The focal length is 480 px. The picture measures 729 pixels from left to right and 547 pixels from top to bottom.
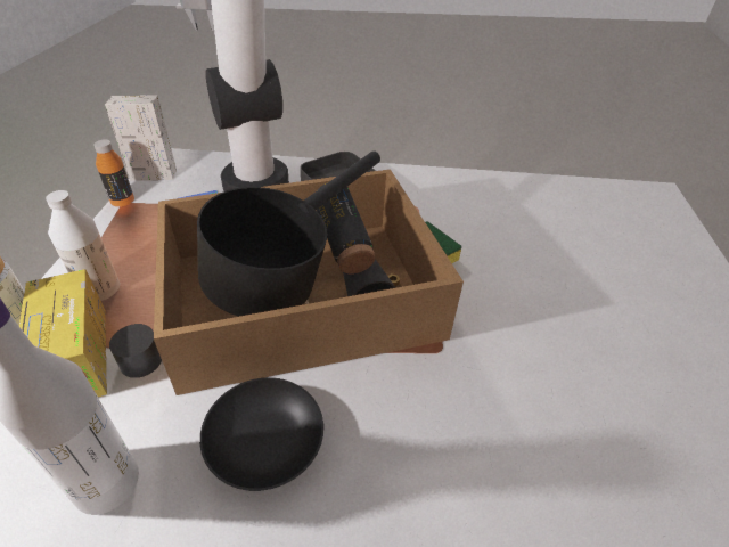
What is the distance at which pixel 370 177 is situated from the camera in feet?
2.797

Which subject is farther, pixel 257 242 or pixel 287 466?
pixel 257 242

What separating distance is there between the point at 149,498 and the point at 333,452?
0.219 meters

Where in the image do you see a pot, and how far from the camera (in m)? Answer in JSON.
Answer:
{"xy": [265, 243], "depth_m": 0.741}

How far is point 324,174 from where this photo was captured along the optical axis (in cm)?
106.8

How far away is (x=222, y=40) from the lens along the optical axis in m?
0.774

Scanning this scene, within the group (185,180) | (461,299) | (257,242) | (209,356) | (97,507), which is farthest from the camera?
(185,180)

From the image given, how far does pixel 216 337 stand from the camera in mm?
592

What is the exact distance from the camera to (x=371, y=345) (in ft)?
2.274

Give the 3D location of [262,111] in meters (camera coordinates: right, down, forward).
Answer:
(-0.188, -0.299, 0.883)

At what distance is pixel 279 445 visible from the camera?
23.49 inches

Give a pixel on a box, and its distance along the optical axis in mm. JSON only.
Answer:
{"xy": [68, 323], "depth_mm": 612}

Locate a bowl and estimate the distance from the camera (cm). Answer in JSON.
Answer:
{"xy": [261, 434], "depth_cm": 60.5}

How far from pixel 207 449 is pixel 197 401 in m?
0.091

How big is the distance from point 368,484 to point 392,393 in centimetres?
13.0

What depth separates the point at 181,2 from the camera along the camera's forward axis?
1056 mm

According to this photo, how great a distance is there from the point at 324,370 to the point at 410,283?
0.226 metres

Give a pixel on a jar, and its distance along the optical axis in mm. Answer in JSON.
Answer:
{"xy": [346, 234], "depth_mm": 701}

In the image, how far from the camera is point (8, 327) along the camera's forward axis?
1.199 ft

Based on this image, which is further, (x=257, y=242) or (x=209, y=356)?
(x=257, y=242)

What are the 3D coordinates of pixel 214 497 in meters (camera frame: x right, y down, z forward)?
(-0.173, 0.259, 0.549)
